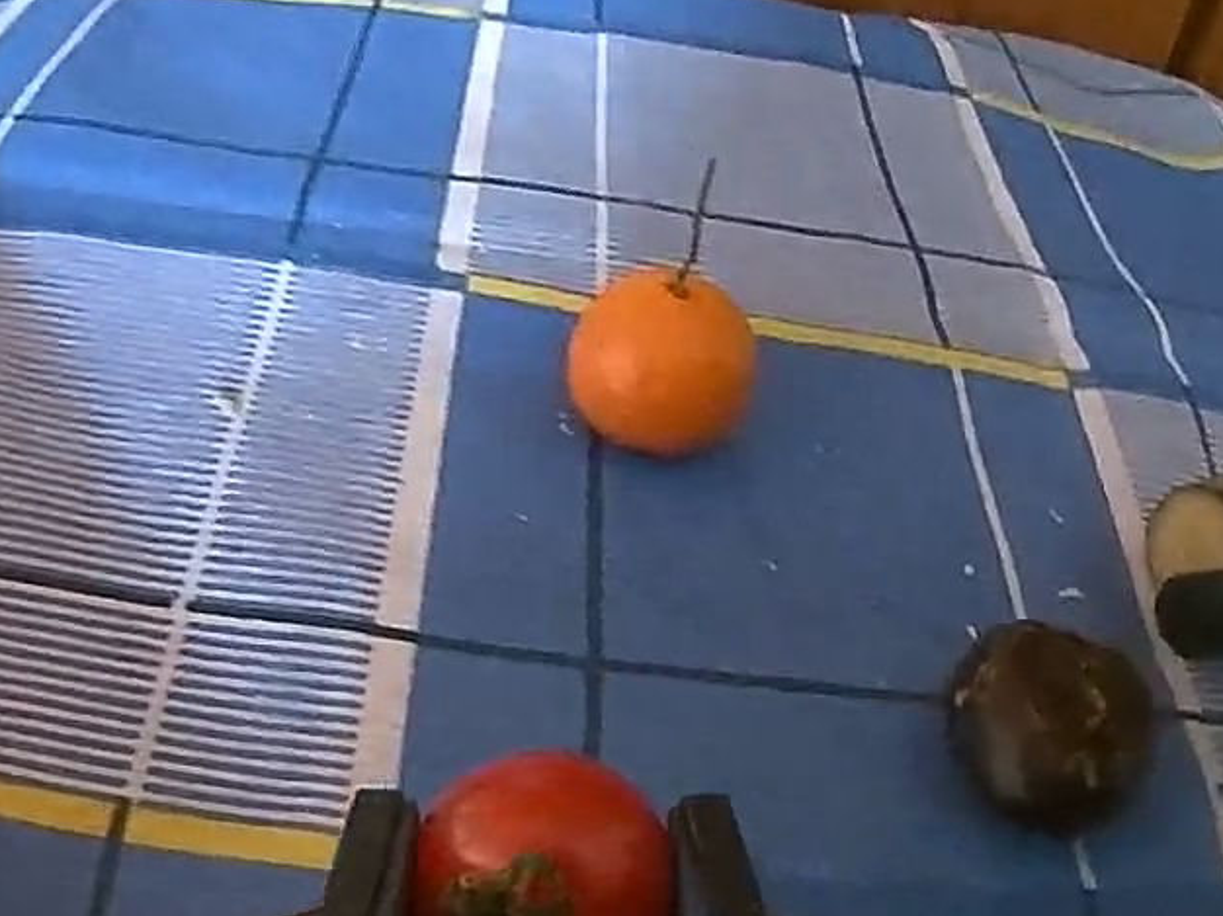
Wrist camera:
<question>Measured side to side, is the orange @ [657, 362] larger than 9 cm? True or false?</question>
<answer>false</answer>
<question>Report the depth value at the tomato @ [538, 856].</question>
<answer>10.7 cm</answer>
<question>Could you estimate how far the orange @ [657, 362] is from the camera?</question>
<answer>24.9 cm</answer>
<question>Q: distance between the orange @ [657, 362] and the tomato @ [538, 856]?</question>
<answer>15.7 cm</answer>
